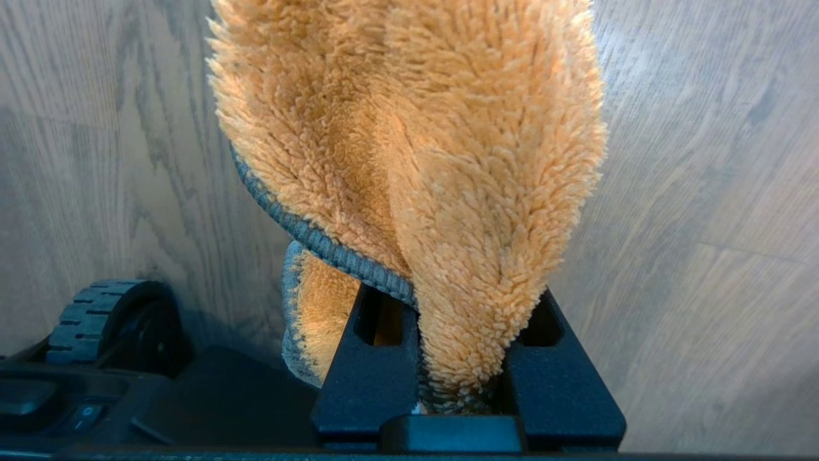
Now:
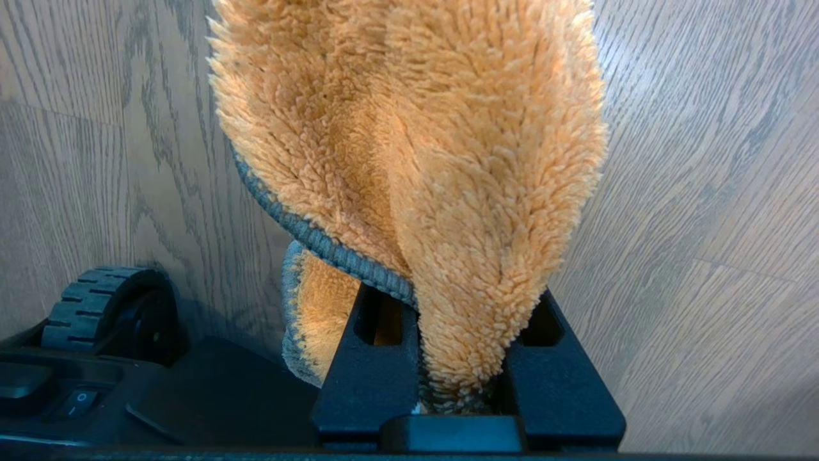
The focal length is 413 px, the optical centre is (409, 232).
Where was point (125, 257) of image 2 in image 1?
[125, 262]
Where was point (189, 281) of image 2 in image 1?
[190, 285]
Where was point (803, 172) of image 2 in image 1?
[807, 150]
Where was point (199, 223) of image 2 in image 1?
[198, 226]
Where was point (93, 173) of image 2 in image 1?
[90, 179]
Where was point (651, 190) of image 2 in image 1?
[652, 174]
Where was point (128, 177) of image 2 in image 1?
[125, 182]
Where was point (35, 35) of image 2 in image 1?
[27, 42]
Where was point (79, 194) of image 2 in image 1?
[77, 201]
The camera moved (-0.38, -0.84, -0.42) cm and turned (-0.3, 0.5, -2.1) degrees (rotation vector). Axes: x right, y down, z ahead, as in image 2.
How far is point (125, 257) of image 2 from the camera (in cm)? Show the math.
Match in image 1: (125, 262)
Lens distortion: small
With the camera's turn undone = (125, 262) rotated by (0.3, -0.5, 2.1) degrees = (119, 249)
Shift in y = 249 − 257 = -8 px, too small to triangulate
Depth ≈ 49.1 cm
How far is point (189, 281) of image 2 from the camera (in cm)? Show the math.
Match in image 1: (190, 285)
Lens distortion: small
With the camera's turn undone = (190, 285) rotated by (0.3, -0.5, 2.1) degrees = (184, 275)
Shift in y = 275 − 281 = -6 px, too small to triangulate
Depth ≈ 50.2 cm
